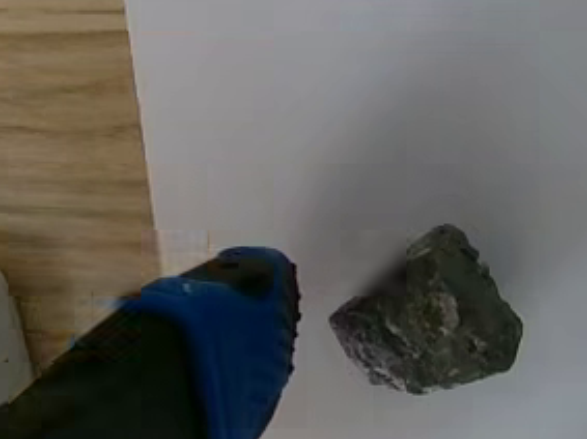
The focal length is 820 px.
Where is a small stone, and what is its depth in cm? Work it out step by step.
Position in the image: (432, 326)
Endpoints: (388, 270), (468, 382)
Apparent size = sqrt((468 - 388)^2 + (382 - 270)^2) = 138 px
True size ≈ 1.8 cm
Distance from the camera = focal length * true size / apparent size = 820 * 1.8 / 138 = 10.7 cm
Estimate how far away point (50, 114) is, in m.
0.116
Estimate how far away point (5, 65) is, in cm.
11.4
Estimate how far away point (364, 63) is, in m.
0.110
